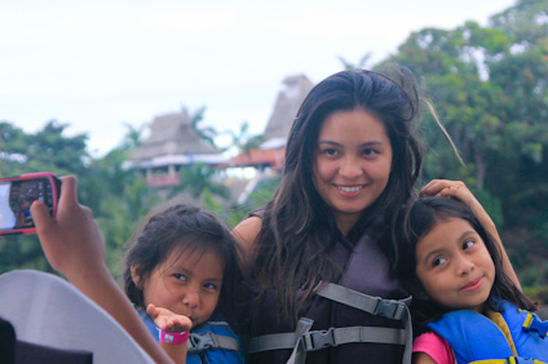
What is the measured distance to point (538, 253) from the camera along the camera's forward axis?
3064 centimetres

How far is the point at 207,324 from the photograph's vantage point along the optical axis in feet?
7.59

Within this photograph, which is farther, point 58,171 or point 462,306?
point 58,171

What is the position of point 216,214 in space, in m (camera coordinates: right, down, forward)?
(-0.14, 0.08, 2.43)

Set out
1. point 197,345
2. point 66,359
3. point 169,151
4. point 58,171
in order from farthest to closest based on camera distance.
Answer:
1. point 169,151
2. point 58,171
3. point 197,345
4. point 66,359

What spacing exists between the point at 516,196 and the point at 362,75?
29116 mm

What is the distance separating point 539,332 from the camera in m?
2.21

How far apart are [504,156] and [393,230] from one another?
2827 centimetres

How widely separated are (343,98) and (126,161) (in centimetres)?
3151

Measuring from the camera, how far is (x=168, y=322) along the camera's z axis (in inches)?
63.0

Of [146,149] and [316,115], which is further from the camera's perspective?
[146,149]

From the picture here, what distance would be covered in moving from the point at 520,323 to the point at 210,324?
29.3 inches

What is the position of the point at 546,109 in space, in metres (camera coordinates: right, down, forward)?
(8.76, -2.36, 29.98)

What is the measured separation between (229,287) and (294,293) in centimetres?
18

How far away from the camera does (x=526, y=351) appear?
2150 millimetres

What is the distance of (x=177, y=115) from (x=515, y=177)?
19.1 m

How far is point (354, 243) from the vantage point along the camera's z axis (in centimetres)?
241

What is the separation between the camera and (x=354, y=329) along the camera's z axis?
87.1 inches

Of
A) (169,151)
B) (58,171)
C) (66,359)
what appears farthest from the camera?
(169,151)

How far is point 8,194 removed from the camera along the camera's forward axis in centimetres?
144

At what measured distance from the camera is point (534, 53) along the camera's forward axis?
2981cm

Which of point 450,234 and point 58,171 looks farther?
point 58,171

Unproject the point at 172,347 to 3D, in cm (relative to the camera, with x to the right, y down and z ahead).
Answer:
(-17, 28, 162)
